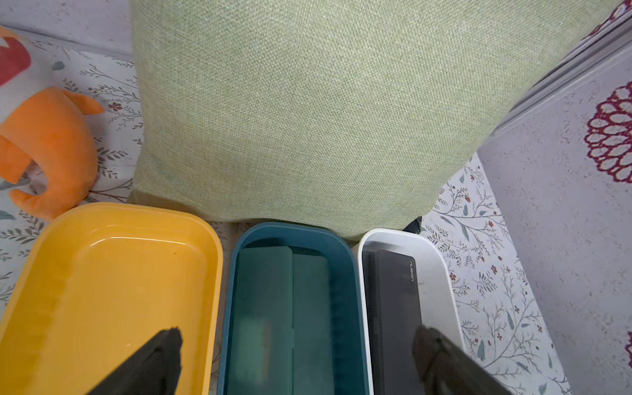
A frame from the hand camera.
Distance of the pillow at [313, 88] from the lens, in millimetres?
199 millimetres
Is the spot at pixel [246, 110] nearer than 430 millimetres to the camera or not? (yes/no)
yes
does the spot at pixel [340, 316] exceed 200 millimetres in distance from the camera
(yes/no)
yes
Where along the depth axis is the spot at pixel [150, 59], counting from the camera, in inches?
8 inches
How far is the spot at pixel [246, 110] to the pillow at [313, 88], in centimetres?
6 centimetres
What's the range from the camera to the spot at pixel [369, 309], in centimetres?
35 centimetres
